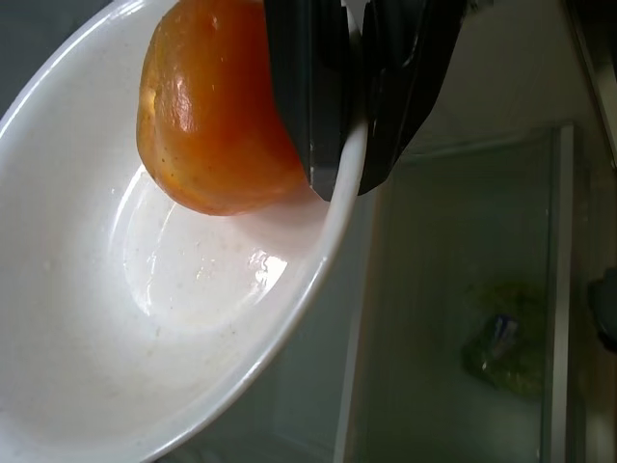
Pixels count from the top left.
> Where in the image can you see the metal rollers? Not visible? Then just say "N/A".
N/A
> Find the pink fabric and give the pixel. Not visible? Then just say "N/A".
N/A
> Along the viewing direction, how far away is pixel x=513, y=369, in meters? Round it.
0.55 m.
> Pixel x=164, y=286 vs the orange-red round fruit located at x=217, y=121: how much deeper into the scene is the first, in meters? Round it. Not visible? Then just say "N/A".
0.07 m.
